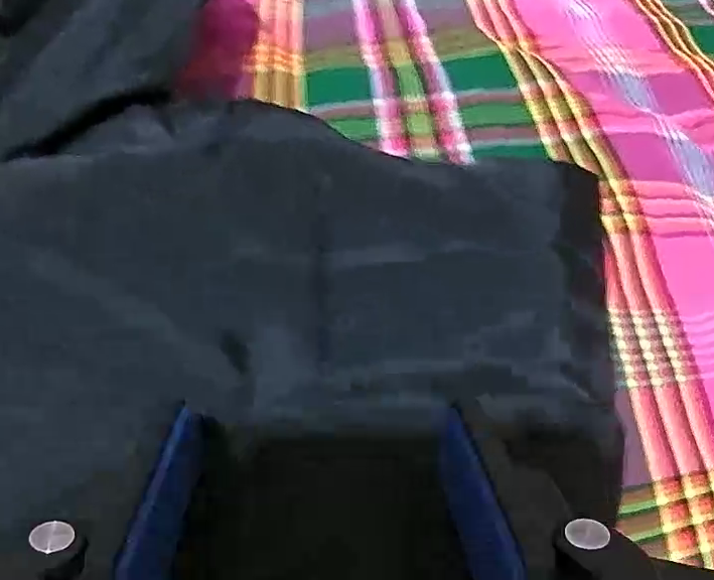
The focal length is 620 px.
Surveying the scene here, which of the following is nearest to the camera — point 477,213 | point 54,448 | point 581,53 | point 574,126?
point 54,448

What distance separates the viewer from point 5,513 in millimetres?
128

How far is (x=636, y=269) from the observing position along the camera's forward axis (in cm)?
22.5

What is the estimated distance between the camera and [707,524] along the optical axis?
0.533ft

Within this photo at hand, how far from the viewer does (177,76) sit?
243mm

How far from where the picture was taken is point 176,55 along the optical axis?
9.43 inches

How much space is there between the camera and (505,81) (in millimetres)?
302

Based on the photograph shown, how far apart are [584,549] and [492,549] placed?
0.046 feet

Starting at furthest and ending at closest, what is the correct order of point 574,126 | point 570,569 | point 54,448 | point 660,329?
point 574,126 > point 660,329 > point 54,448 > point 570,569

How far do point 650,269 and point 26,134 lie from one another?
252 millimetres

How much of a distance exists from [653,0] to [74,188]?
401 mm

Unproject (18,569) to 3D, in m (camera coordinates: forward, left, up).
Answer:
(0.063, 0.041, -0.035)

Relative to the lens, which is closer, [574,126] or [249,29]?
[574,126]

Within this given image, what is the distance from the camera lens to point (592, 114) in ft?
0.919

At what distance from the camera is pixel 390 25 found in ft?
1.132

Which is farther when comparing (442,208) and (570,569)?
(442,208)

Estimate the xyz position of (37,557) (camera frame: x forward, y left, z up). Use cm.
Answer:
(6.6, 4.0, -3.4)

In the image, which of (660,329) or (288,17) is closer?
(660,329)

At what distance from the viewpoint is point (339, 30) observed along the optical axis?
343 millimetres

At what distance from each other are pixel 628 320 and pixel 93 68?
9.06 inches

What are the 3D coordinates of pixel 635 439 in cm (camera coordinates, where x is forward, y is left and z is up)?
(18.3, -9.1, -4.9)

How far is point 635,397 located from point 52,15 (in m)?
0.285

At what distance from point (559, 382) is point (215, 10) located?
320mm
